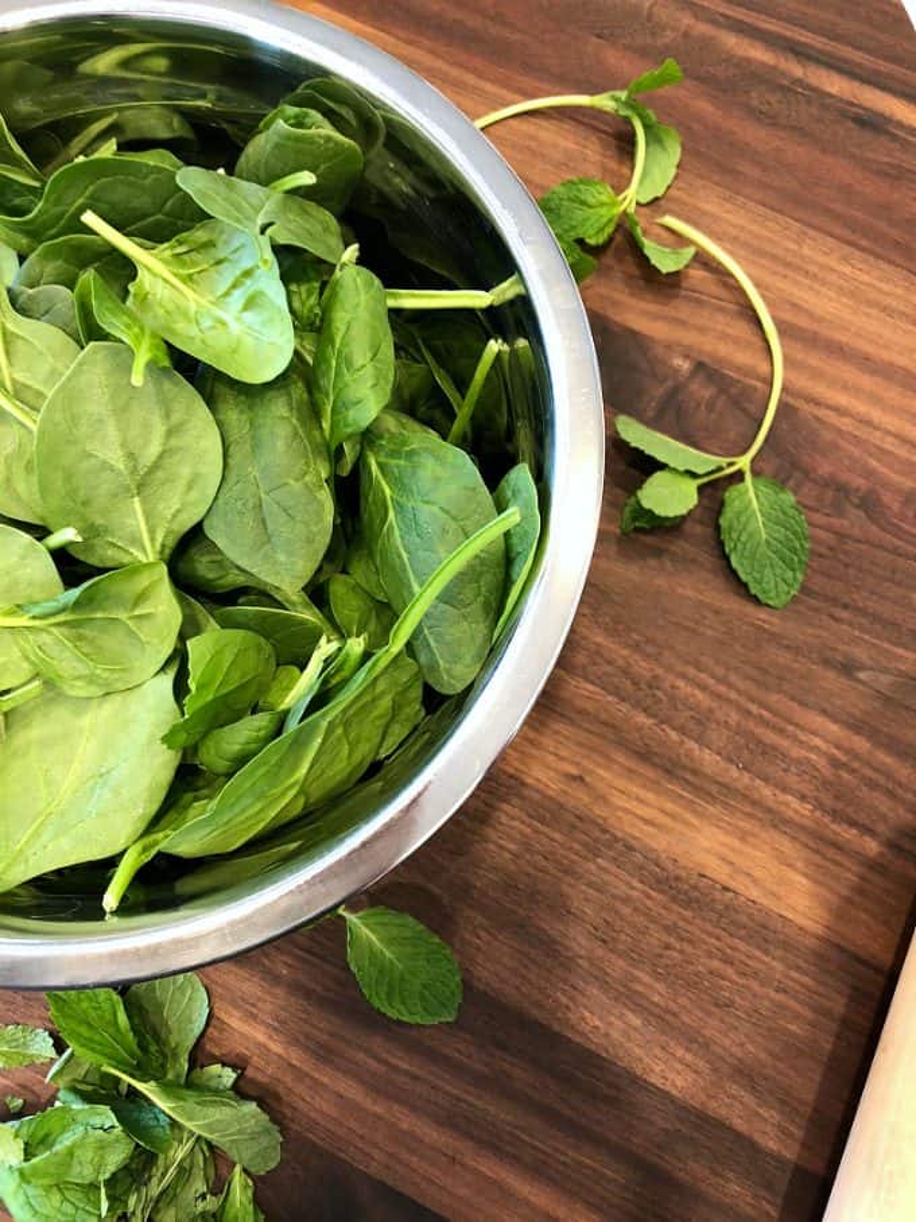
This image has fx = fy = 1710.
Operator: Let's figure out how wide the curved green stem at (763, 322) is. Answer in cm. Leave out the unit.
Robot: 0.3
Operator: I need the length of the mint leaf at (220, 1121). Answer in cm. Leave out the unit.
Robot: 4.4
Operator: What length does the large spinach leaf at (422, 536) have (cm)? Leave out the unit.
Robot: 6.1
